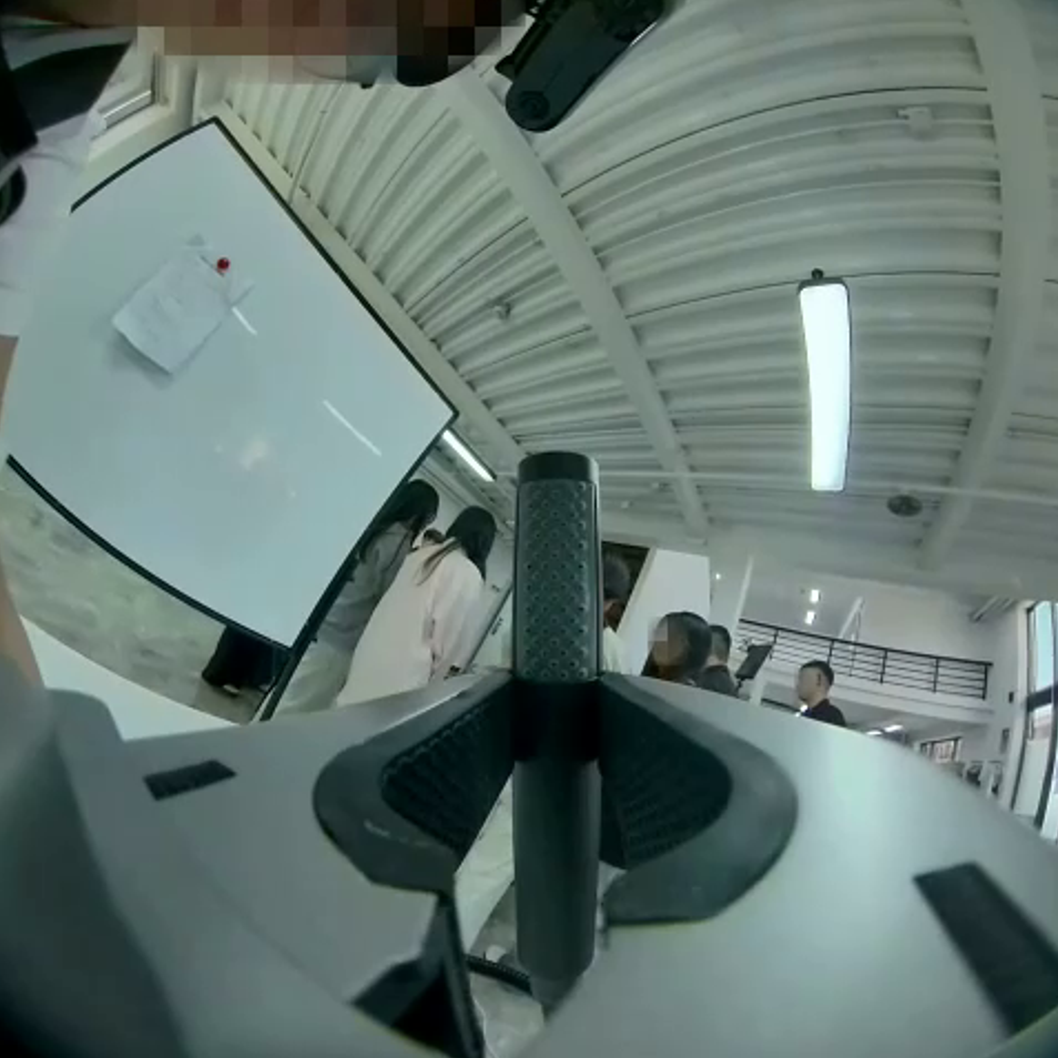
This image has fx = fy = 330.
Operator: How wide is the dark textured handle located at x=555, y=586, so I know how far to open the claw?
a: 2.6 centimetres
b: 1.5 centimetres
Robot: a
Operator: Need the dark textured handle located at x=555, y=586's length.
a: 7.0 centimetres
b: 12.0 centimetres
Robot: a
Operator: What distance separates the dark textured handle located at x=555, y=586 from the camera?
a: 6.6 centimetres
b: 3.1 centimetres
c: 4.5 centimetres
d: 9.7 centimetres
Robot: d
